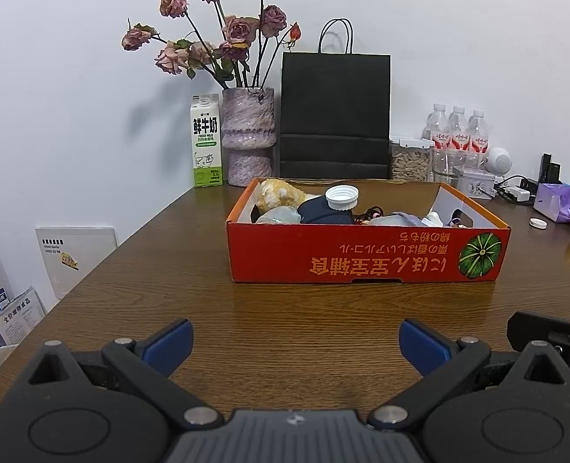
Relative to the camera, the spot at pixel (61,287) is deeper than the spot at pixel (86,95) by 27.7 cm.
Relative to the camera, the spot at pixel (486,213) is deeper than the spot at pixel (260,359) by 12.1 cm.
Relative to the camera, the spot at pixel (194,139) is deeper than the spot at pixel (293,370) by 52.6 cm.
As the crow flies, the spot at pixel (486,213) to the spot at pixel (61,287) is 144.8 cm.
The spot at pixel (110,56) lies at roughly 79.3 cm from the camera.
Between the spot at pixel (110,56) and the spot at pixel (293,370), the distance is 101.8 cm.
